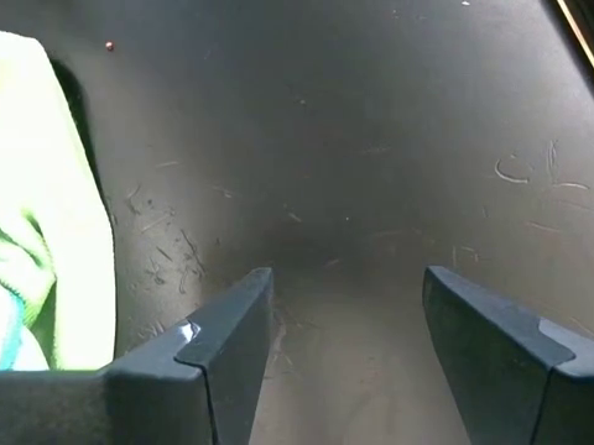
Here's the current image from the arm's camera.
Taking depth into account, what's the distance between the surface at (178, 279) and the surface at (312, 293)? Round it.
about 7 cm

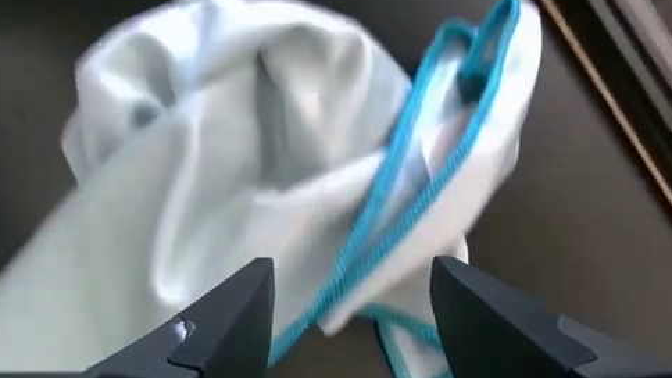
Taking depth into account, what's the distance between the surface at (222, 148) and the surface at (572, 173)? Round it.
about 18 cm

